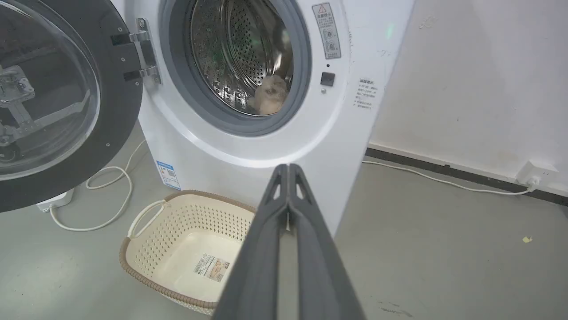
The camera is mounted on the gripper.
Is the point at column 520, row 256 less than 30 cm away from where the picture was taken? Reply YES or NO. NO.
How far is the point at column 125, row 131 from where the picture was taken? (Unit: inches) It's roughly 19.5 in from the lens.
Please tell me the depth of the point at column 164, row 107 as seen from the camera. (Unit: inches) The depth is 22.0 in.
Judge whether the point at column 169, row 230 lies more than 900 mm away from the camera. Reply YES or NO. NO.
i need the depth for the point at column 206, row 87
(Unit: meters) Somewhere near 0.569 m.
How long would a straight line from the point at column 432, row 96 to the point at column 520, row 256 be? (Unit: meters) About 0.588 m apart.
